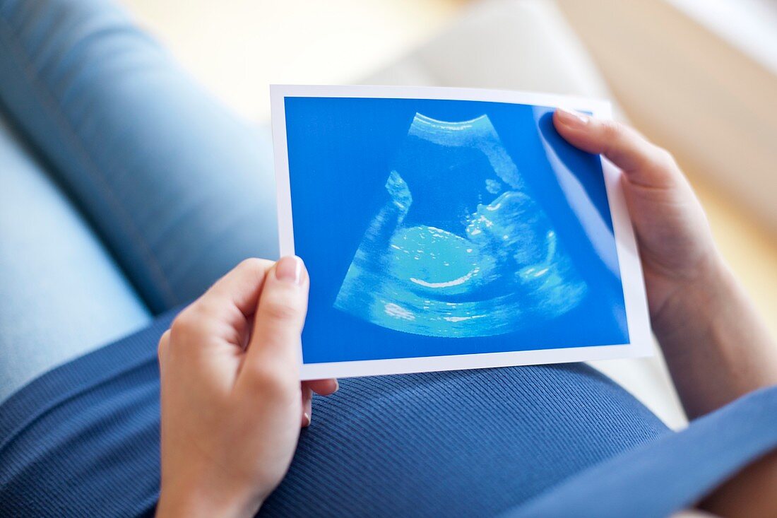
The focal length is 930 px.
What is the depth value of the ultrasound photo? approximately 45.6 cm
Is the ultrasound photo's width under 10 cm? no
